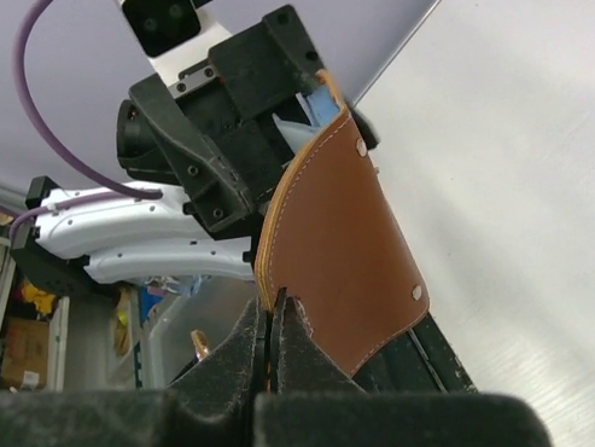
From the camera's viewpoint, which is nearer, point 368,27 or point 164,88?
point 164,88

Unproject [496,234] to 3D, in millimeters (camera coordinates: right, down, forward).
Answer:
(200, 12, 476)

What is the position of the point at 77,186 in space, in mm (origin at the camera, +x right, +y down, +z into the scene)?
(-347, -58, 744)

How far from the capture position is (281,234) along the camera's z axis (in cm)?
15.0

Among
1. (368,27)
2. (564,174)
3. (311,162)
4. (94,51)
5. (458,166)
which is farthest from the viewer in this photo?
(368,27)

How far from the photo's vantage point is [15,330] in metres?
2.239

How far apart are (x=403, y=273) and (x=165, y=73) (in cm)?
18.6

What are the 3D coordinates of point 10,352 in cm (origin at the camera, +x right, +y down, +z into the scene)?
(-133.1, 59.5, 214.3)

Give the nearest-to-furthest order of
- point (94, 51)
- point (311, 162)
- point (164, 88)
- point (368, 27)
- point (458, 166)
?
point (311, 162) → point (164, 88) → point (458, 166) → point (94, 51) → point (368, 27)

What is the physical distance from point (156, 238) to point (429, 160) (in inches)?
13.15

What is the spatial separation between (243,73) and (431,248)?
334mm

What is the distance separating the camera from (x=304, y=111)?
10.71 inches

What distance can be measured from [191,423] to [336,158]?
0.457 feet

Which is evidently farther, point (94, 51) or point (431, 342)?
point (94, 51)

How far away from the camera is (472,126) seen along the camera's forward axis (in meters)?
0.548

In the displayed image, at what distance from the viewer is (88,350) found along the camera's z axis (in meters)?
2.691

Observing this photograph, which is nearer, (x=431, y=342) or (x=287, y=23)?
(x=287, y=23)

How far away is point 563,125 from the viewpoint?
46.3 centimetres

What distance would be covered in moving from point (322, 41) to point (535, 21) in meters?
0.299

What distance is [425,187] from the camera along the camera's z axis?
571 mm

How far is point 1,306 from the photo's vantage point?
2.229 m

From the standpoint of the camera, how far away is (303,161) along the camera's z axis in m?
0.160

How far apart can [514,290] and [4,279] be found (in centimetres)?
252.6
